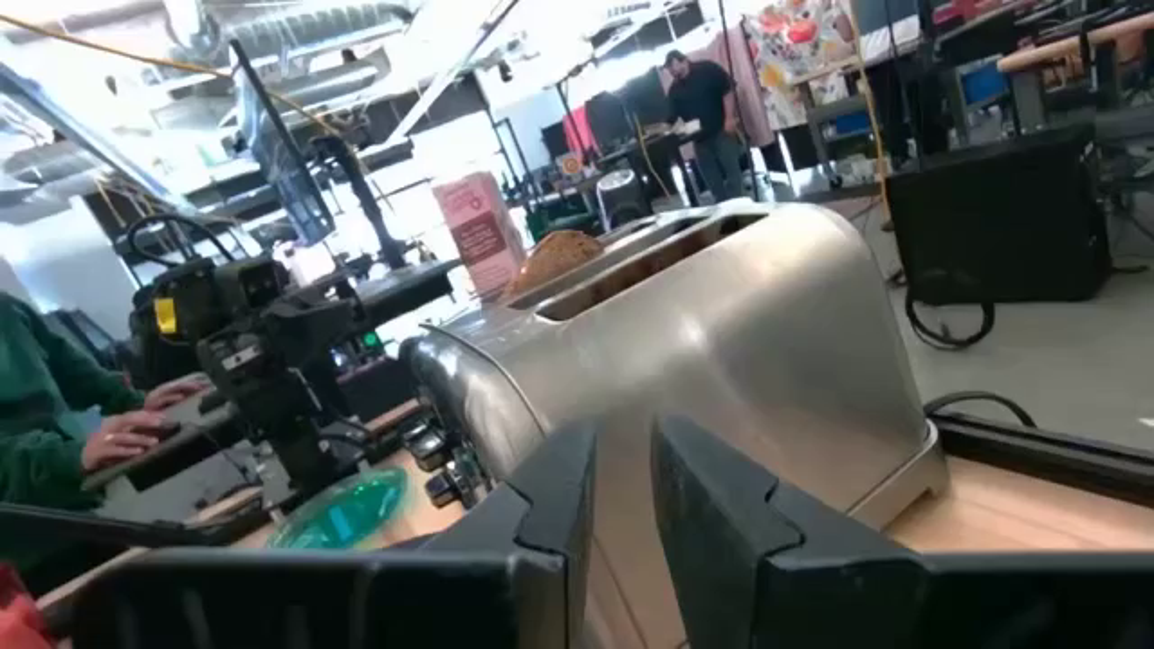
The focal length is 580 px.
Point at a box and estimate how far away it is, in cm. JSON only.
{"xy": [475, 210], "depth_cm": 57.4}
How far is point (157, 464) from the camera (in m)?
1.04
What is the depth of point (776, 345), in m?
0.28
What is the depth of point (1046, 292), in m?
2.04
